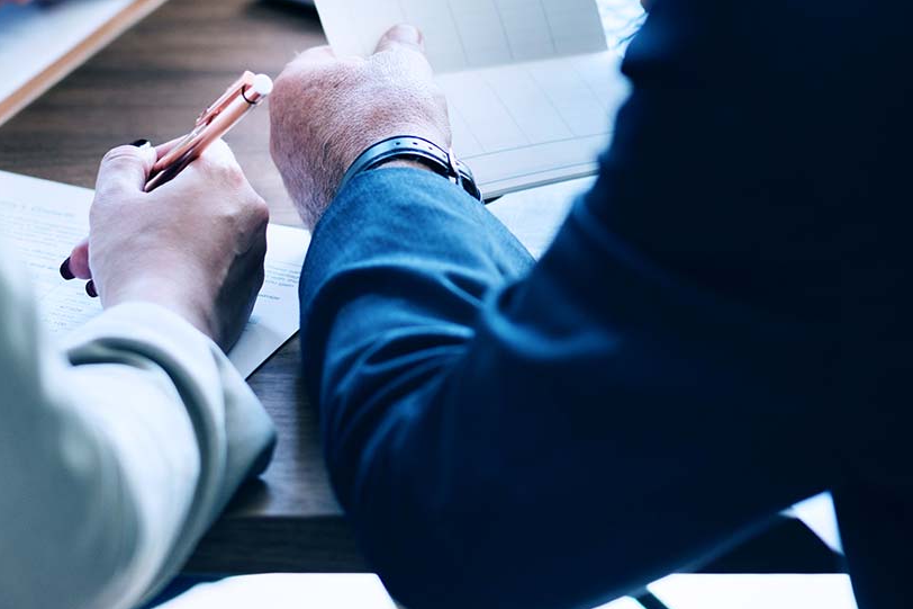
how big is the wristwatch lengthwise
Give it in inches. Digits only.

2.3

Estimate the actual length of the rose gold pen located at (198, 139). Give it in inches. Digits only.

5.8

